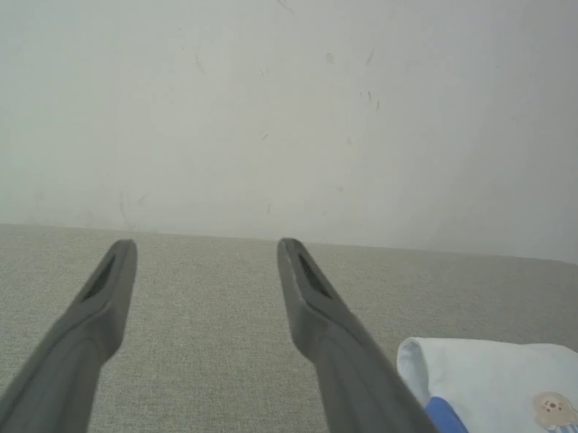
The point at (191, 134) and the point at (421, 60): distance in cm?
Roughly 39.1 centimeters
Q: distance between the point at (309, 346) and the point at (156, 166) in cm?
Roughly 57.3 centimeters
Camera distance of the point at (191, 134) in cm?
Roughly 58.2 centimeters
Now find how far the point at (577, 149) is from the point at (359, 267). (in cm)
Roughly 57.6 centimeters
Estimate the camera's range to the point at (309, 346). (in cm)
Roughly 8.5 centimeters
